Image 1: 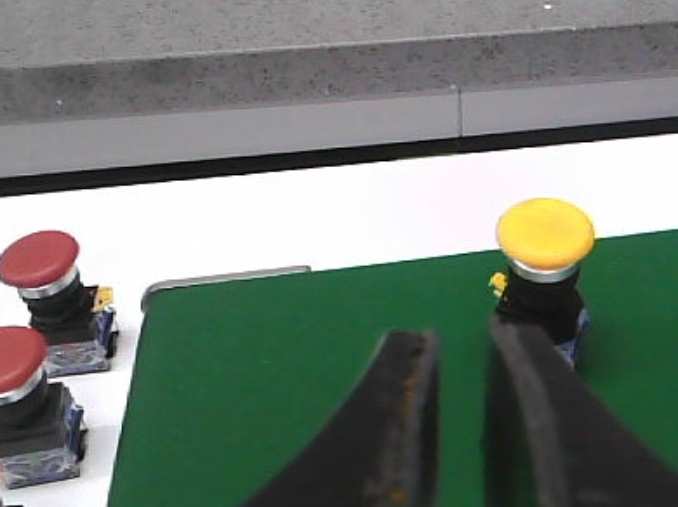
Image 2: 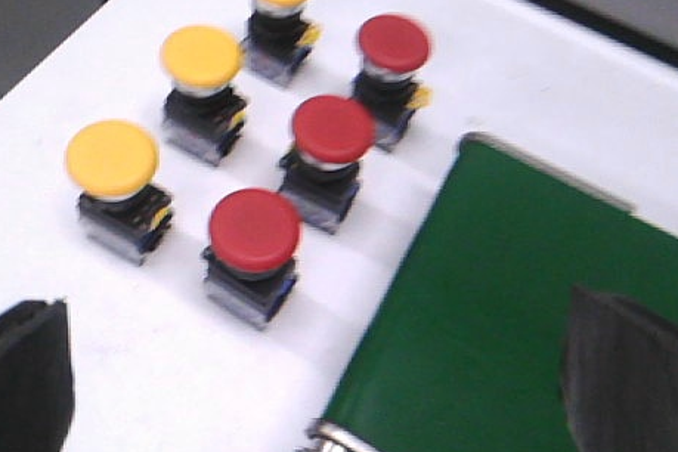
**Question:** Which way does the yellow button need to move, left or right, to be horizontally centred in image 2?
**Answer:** Right.

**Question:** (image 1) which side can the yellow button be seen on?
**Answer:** Right.

